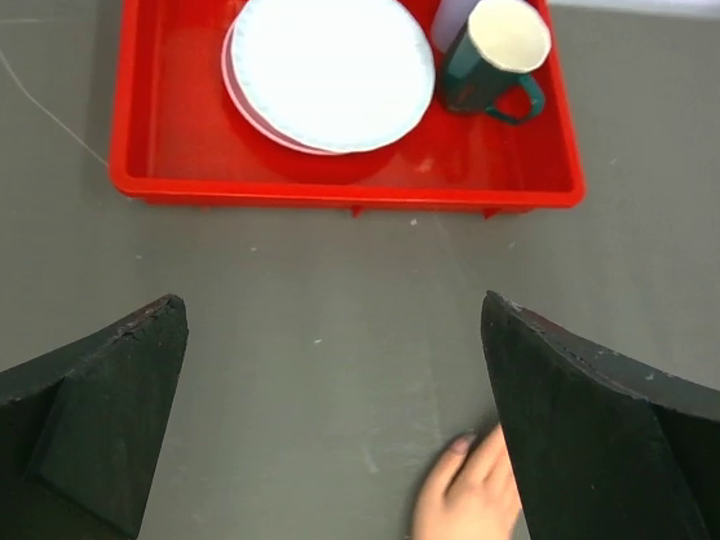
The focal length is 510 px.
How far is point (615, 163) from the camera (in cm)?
60.8
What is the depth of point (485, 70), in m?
0.478
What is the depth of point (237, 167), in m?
0.506
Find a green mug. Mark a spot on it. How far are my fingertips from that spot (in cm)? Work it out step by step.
Where the fingertips would meet: pixel (331, 304), depth ≈ 14.9 cm
Green mug: pixel (504, 41), depth ≈ 47.4 cm
Ahead = object depth − fingertip depth = 47.4 − 14.9 = 32.5 cm
Right of the fingertips ≈ 16.5 cm
Down from the fingertips ≈ -20.6 cm
Straight-line distance = √(ahead² + right² + down²) = √(32.5² + 16.5² + (-20.6)²) = 41.9 cm
